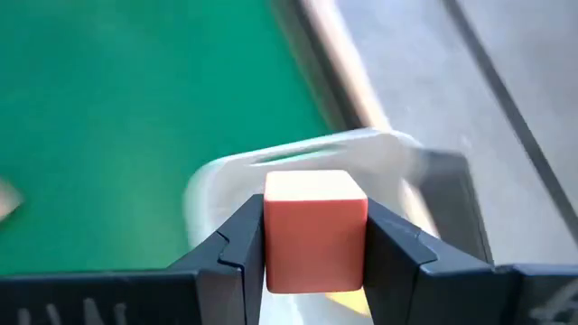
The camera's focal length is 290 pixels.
**Question:** What's the depth of the point at (465, 88) in this frame, in inches?
**Answer:** The point at (465, 88) has a depth from the camera of 50.1 in.

**Question:** What's the depth of the point at (76, 238) in this frame, in inches?
**Answer:** The point at (76, 238) has a depth from the camera of 8.8 in.

**Question:** What's the depth of the point at (147, 97) in this frame, in inches?
**Answer:** The point at (147, 97) has a depth from the camera of 10.0 in.

